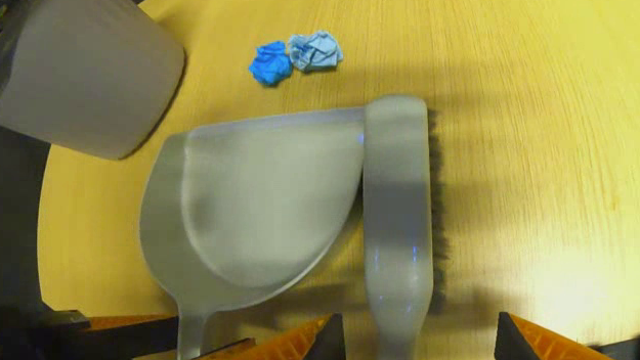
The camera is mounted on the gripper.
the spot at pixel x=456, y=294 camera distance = 17.5 cm.
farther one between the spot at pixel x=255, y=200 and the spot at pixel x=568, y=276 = The spot at pixel x=255, y=200.
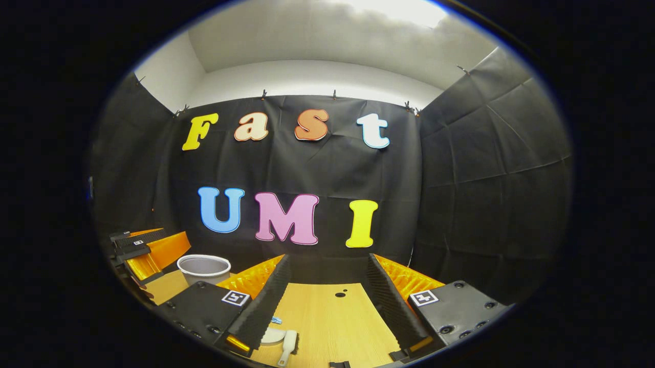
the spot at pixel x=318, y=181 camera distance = 90.7 cm.
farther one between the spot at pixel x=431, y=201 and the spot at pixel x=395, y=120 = The spot at pixel x=395, y=120.
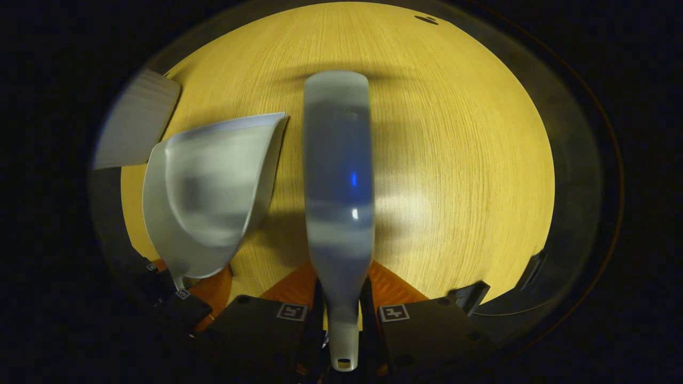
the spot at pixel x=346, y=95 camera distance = 6.8 cm.
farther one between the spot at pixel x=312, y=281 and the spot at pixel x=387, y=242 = The spot at pixel x=387, y=242.
